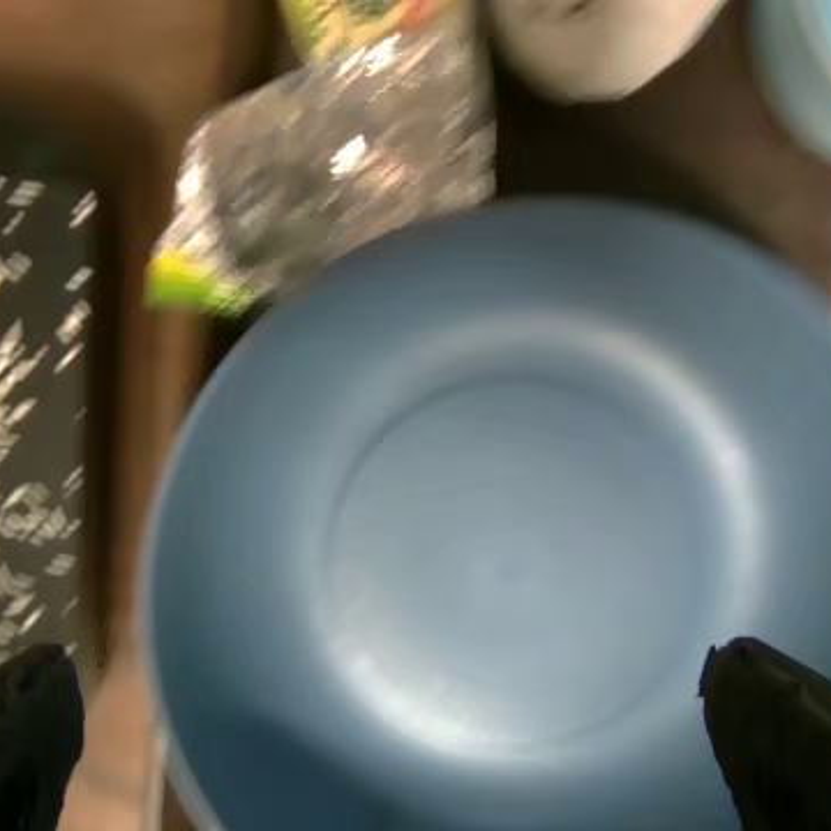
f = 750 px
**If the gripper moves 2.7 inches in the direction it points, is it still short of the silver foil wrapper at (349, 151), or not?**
Yes.

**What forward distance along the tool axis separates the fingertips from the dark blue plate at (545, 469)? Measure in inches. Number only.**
5.0

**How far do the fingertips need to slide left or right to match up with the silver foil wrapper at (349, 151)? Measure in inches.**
left by 0.4

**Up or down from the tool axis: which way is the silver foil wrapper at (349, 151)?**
up

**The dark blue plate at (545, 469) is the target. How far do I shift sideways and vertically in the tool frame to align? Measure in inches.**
right by 1.9, then down by 1.7

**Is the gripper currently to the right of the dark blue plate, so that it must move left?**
No.

